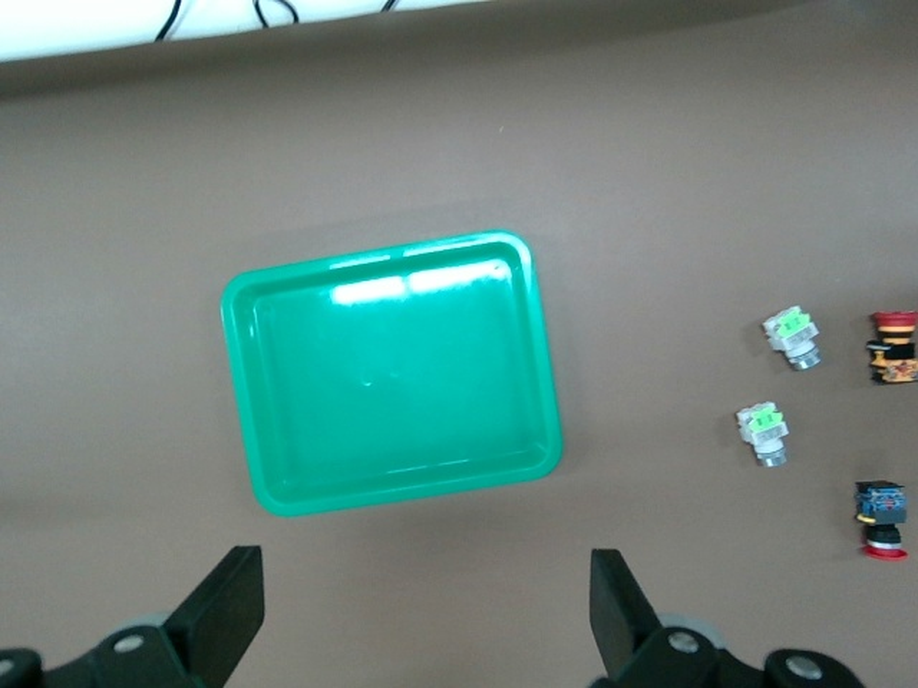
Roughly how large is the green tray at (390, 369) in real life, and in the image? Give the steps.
Physical size ~ 33.1 cm
Opposite edges: (237, 400), (547, 349)
Apparent size = sqrt((547 - 237)**2 + (400 - 349)**2) = 314 px
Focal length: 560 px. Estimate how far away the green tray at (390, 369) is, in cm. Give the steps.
Distance from the camera = focal length * physical size / apparent size = 560 * 33.1 / 314 = 59.0 cm
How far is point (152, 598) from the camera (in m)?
0.625
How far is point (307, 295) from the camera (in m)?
0.609
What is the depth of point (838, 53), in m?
0.589
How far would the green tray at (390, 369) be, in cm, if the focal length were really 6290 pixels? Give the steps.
Distance from the camera = focal length * physical size / apparent size = 6290 * 33.1 / 314 = 663.1 cm
